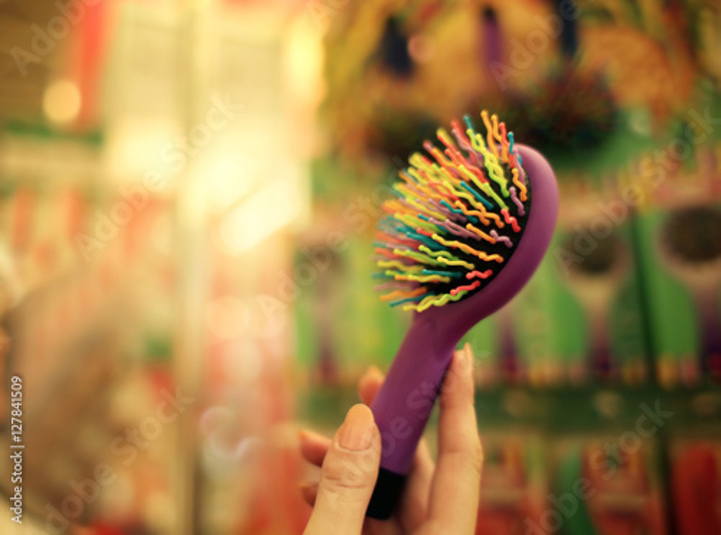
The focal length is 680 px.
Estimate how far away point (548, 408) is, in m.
0.345
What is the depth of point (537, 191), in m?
0.222
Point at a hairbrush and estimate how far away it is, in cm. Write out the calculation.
Location: (452, 267)
Endpoints: (368, 515), (501, 123)
Size in pixels = sqrt((501 - 368)^2 + (515 - 123)^2) = 414 px
Physical size ≈ 14.3 cm
Distance = focal length * physical size / size in pixels = 680 * 14.3 / 414 = 23.5 cm
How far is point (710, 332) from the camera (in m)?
0.303
